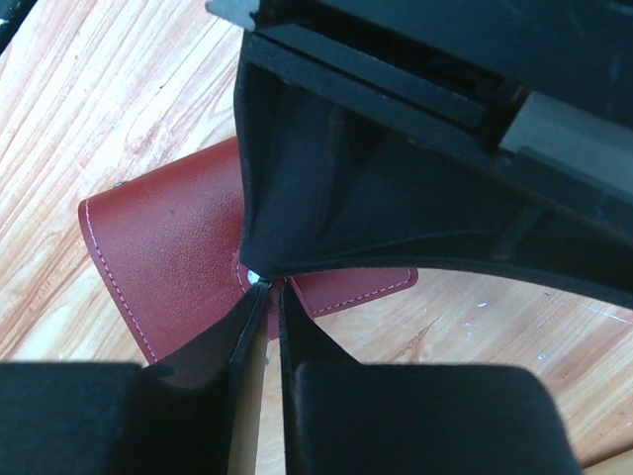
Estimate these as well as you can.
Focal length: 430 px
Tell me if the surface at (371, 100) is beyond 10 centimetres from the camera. no
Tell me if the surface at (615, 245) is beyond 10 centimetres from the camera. no
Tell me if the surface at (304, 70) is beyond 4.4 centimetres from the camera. yes
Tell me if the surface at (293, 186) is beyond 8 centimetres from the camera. yes
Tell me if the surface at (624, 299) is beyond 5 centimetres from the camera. yes
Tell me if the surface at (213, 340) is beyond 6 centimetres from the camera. yes
